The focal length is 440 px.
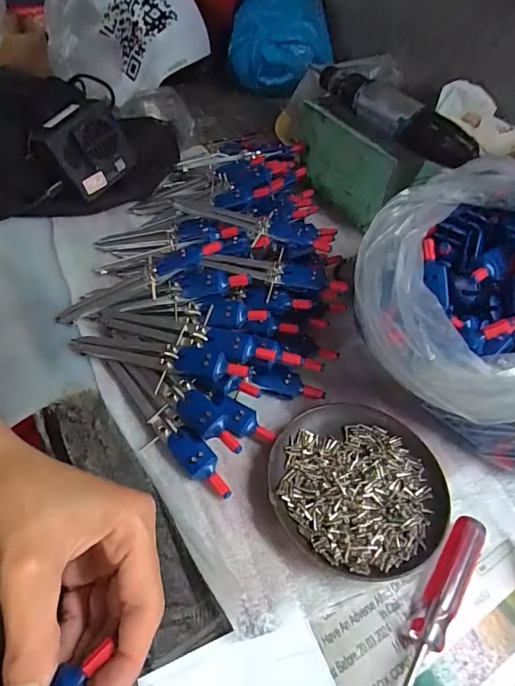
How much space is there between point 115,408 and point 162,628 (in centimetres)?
15.4

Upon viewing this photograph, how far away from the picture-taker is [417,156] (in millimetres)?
424

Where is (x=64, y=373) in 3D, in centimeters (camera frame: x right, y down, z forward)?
(-15.3, 2.4, 34.8)

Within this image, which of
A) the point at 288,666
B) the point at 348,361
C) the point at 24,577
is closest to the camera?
the point at 24,577

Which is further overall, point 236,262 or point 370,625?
point 236,262

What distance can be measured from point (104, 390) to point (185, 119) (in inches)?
17.62

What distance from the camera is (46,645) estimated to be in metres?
0.181

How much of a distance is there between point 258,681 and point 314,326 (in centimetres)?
24.8

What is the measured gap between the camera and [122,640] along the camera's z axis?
0.626 ft

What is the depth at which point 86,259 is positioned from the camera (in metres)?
0.443

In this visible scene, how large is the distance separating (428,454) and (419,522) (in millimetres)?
51

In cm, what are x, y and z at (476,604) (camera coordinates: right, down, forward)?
(13.2, 15.8, 26.5)

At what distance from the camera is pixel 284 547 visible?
0.905 ft

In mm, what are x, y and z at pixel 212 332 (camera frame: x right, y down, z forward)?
(-35, -8, 342)

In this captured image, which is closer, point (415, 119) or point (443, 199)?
point (443, 199)

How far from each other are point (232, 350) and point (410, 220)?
164mm

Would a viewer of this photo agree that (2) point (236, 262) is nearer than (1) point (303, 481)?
No

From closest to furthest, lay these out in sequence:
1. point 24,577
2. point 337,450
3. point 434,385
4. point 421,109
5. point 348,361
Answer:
point 24,577, point 434,385, point 337,450, point 348,361, point 421,109

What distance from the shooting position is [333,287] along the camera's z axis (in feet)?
1.225

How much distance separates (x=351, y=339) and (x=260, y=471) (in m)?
0.154

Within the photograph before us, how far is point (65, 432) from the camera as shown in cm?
29.7

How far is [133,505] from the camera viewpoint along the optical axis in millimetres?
211

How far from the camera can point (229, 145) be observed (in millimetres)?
621
